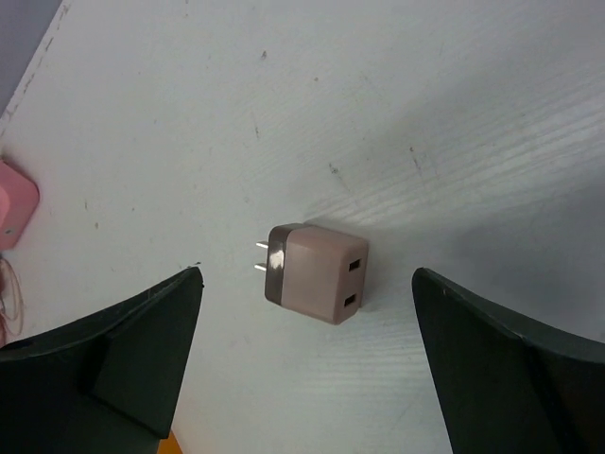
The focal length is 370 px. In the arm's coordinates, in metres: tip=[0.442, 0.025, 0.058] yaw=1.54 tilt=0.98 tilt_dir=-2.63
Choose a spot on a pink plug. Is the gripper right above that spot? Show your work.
Pink plug: pixel (20, 198)
Going straight down, the gripper lands at: (339, 269)
Error right in the picture ≈ -0.419 m
Error up in the picture ≈ 0.034 m
Picture right, in the arm's axes = (cos(yaw), sin(yaw)) = (cos(1.54), sin(1.54)) = (0.031, 1.000)
Picture up, in the arm's axes = (-sin(yaw), cos(yaw)) = (-1.000, 0.031)
Move = error right × picture right + error up × picture up = -0.419 × (0.031, 1.000) + 0.034 × (-1.000, 0.031) = (-0.047, -0.418) m
Goal = tip + move = (0.442, 0.025) + (-0.047, -0.418) = (0.395, -0.393) m
Length of the move = √((-0.047)² + (-0.418)²) = 0.421 m
Lined up (within 0.02 m)? 0.421 ≥ 0.02, so no
